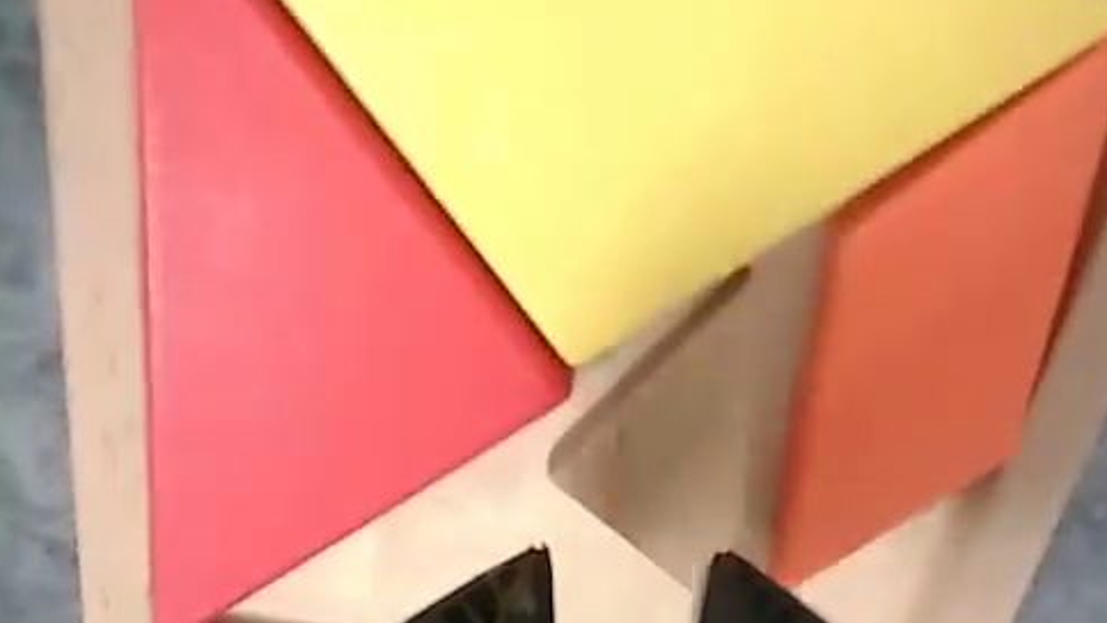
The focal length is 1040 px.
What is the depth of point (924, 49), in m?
0.10
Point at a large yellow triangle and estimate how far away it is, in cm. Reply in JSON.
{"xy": [619, 76], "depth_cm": 10.8}
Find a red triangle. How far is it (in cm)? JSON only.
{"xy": [301, 308], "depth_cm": 12.1}
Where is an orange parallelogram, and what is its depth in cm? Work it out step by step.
Pixel: (929, 328)
Opposite edges: (823, 270), (1053, 332)
Apparent span = √((1053 − 823)² + (332 − 270)²) = 238 px
Actual span ≈ 2.7 cm
Distance from the camera = focal length × actual span / apparent span = 1040 × 2.7 / 238 = 11.8 cm
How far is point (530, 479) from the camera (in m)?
0.14
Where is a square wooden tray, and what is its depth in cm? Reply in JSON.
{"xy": [81, 445], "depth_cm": 13.2}
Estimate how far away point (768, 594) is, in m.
0.11
